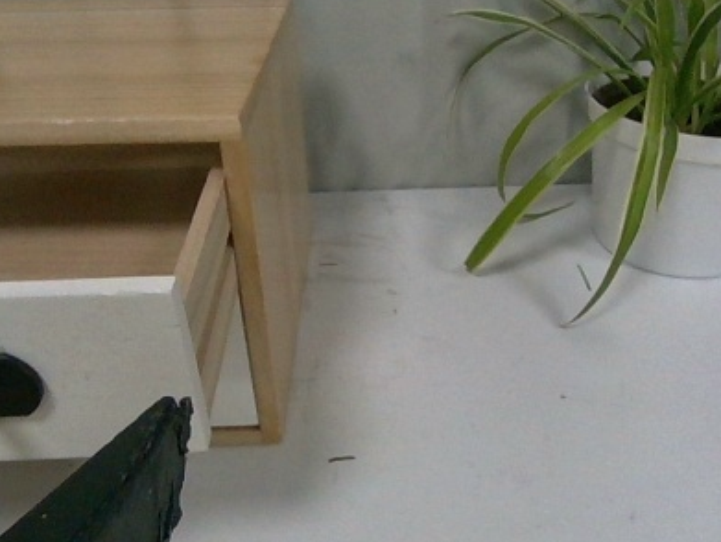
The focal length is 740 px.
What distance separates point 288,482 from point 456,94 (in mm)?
380

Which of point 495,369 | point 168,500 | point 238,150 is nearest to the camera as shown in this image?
point 168,500

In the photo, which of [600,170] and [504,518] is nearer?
[504,518]

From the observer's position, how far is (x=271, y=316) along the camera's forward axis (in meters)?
0.413

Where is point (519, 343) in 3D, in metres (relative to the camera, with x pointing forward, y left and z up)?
(0.519, -0.113, -0.051)

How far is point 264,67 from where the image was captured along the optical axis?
1.321 ft

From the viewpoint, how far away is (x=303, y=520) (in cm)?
40.4

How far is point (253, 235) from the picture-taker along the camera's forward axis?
36.3 cm

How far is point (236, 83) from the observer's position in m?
0.373

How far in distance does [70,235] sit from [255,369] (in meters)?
0.124

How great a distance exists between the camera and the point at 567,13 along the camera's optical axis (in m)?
0.585

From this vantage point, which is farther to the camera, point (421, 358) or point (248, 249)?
point (421, 358)

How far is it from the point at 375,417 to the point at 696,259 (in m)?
0.286

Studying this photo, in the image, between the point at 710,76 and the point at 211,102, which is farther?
the point at 710,76

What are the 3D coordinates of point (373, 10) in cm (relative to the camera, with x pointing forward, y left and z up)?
(60.8, -1.1, 21.9)

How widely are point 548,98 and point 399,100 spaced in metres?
0.149

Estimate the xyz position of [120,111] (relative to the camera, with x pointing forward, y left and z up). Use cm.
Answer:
(34.3, 11.1, 7.4)

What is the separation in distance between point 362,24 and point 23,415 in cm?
44.9

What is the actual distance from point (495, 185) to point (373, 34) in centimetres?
19.2

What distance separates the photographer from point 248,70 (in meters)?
0.390

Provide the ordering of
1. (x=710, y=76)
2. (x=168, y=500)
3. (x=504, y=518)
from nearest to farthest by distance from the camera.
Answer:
(x=168, y=500) < (x=504, y=518) < (x=710, y=76)

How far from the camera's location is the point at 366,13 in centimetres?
60.9

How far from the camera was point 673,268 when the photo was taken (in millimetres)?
568
